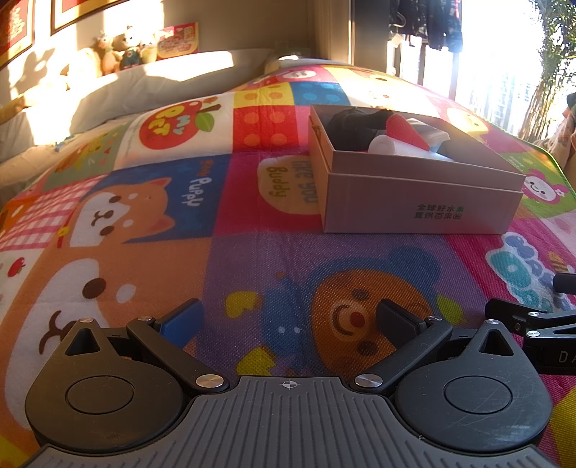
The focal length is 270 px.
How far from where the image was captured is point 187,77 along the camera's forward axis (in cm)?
111.4

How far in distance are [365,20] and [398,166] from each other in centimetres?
128.8

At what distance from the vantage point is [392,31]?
1.314 meters

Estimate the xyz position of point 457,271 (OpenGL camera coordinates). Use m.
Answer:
(0.129, -0.026, -0.176)

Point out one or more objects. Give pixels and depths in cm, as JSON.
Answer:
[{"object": "red wedge", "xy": [406, 131], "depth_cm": 19.4}, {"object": "white foam roll", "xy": [400, 147], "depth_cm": 19.3}, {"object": "tan cardboard box", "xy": [413, 201], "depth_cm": 19.2}, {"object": "colourful cartoon mat", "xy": [251, 252], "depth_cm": 19.7}]

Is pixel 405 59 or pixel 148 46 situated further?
pixel 405 59

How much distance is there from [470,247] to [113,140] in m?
0.533

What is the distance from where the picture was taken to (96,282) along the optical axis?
16.8 cm

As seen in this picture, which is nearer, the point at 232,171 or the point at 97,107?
the point at 232,171

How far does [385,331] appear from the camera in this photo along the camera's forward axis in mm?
129

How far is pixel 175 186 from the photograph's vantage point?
28.7 cm

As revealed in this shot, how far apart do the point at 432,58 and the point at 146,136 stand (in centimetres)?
350.4

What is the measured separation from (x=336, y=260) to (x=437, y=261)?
82 mm

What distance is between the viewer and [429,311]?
151mm

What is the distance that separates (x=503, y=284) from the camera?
0.163 meters

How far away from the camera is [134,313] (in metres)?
0.149

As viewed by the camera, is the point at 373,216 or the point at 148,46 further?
the point at 148,46

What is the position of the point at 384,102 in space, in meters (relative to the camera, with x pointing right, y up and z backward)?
(0.178, 0.250, -0.432)
